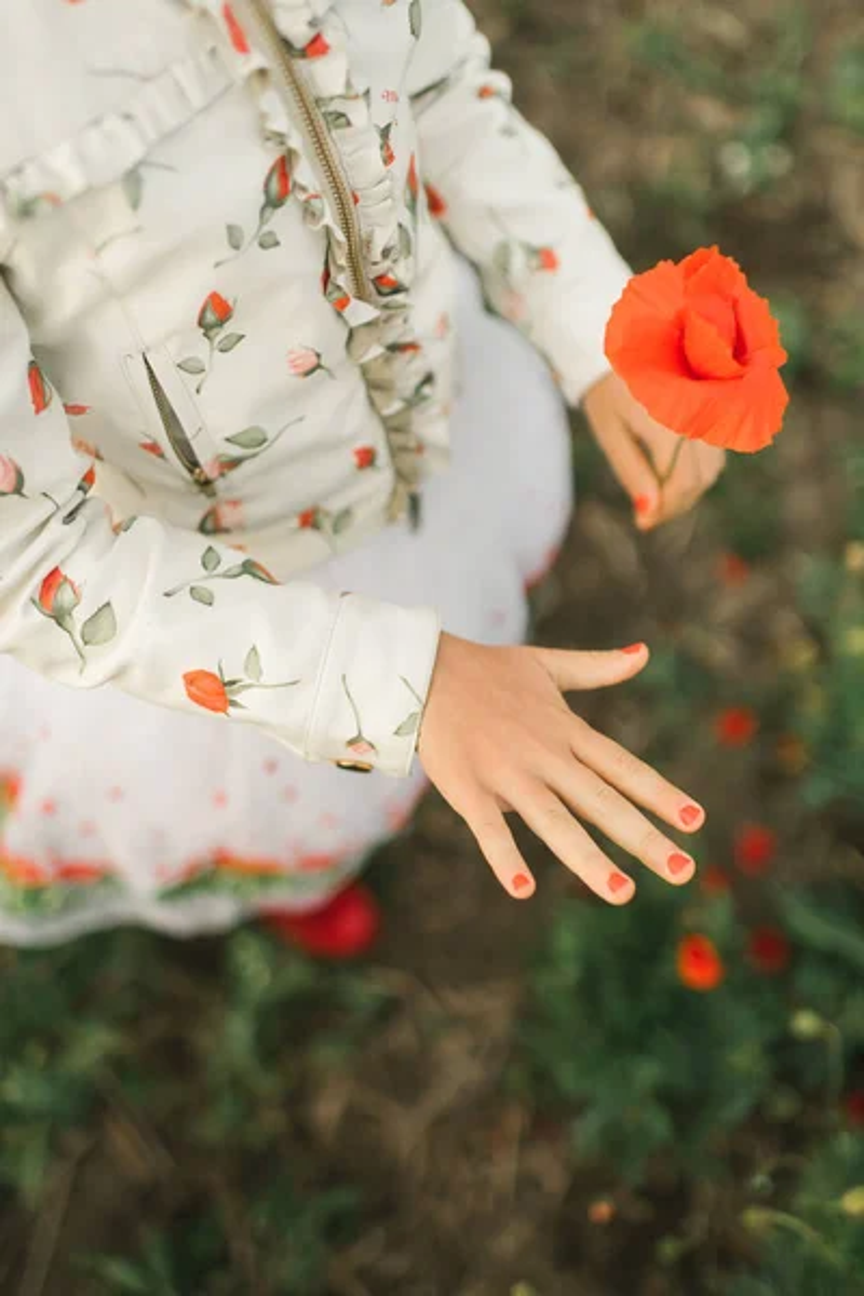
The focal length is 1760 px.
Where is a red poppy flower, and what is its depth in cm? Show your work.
Position in the image: (700, 351)
Endpoints: (649, 271), (763, 446)
Apparent size = √((763 - 649)² + (446 - 271)²) = 209 px
True size ≈ 8.5 cm
Depth = focal length × true size / apparent size = 1760 × 8.5 / 209 = 71.6 cm
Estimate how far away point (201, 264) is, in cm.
73.1
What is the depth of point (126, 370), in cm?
75.2
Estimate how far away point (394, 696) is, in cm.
75.4
